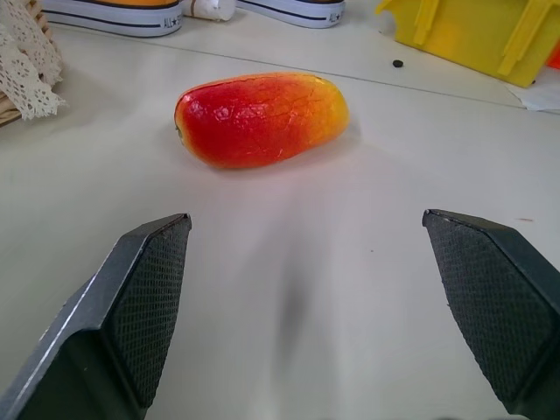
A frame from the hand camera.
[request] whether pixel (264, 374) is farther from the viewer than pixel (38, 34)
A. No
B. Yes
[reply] A
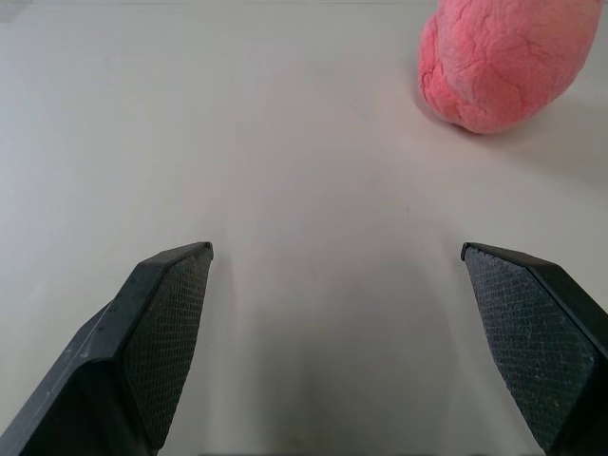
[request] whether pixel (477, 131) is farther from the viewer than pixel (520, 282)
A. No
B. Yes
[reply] B
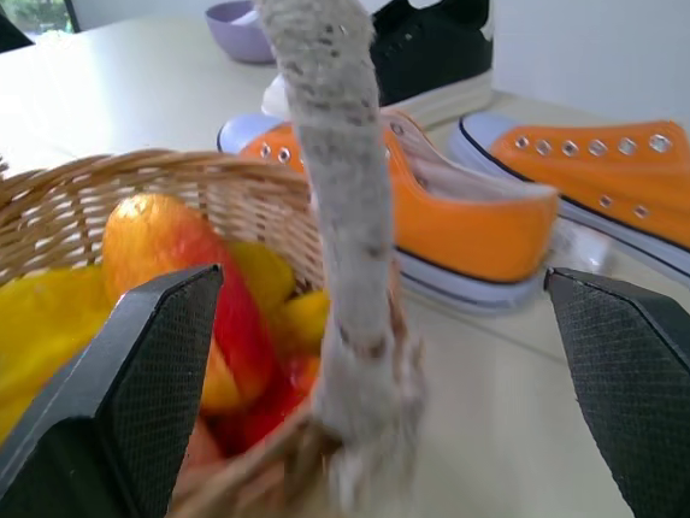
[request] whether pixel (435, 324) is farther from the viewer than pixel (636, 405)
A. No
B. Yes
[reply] B
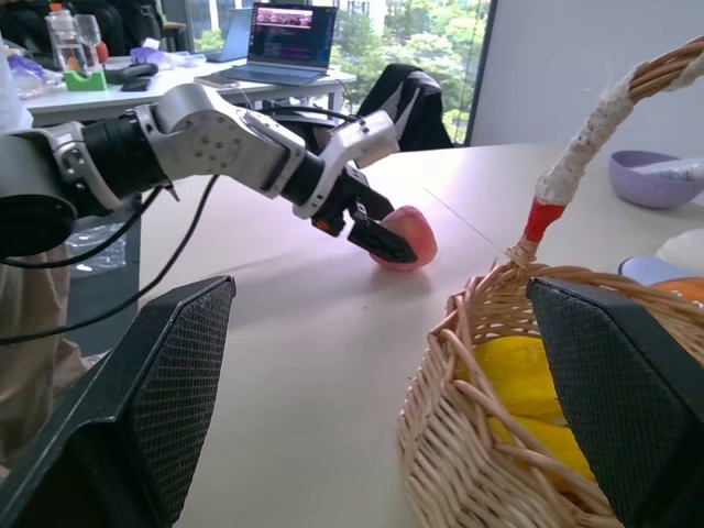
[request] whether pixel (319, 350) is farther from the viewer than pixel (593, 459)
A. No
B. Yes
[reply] B
